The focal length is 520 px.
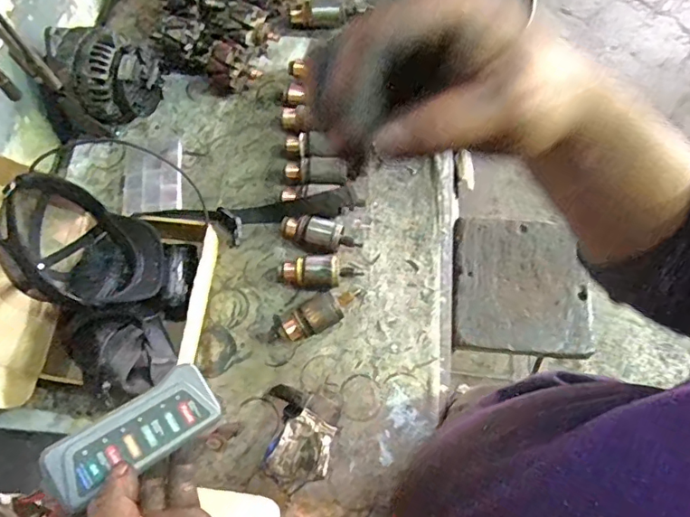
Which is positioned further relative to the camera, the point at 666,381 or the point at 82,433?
the point at 666,381

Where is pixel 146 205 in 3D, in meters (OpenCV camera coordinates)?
(-0.346, -0.092, 0.911)

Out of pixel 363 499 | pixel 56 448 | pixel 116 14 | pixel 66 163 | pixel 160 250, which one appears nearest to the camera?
pixel 56 448

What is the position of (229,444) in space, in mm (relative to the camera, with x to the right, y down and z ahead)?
(-171, 275, 774)

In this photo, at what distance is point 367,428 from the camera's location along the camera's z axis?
783mm

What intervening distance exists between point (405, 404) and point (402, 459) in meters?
0.078

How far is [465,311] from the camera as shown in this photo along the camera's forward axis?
3.003 feet

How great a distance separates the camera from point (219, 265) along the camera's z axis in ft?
2.893

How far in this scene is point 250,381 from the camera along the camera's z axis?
0.811 metres

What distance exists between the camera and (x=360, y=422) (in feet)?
2.586

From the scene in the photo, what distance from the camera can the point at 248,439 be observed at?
2.562ft

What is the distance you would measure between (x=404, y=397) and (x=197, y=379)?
19.09 inches

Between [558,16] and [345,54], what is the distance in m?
1.836

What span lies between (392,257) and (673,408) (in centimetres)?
65.9

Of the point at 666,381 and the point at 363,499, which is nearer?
the point at 363,499

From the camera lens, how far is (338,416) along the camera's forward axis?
0.766 meters

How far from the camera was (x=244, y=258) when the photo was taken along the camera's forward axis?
889 millimetres

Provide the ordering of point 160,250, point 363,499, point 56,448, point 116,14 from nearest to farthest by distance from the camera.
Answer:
point 56,448 → point 363,499 → point 160,250 → point 116,14

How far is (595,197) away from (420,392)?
1.794 feet

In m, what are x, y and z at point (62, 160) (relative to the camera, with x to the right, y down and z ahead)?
(-0.530, -0.184, 0.983)

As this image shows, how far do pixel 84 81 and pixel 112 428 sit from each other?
28.72 inches

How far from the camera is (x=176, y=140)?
96.4 cm

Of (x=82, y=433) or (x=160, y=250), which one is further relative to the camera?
(x=160, y=250)
